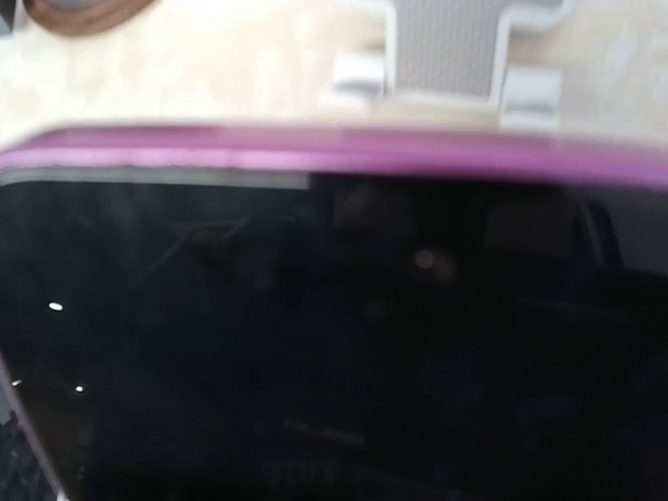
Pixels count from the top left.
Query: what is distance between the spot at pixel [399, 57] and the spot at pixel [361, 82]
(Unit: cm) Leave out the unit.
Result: 1.8
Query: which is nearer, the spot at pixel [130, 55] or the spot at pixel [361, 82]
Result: spot at pixel [361, 82]
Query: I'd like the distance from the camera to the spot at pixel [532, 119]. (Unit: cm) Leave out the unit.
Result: 14.6
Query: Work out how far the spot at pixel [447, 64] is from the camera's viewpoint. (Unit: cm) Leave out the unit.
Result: 14.3
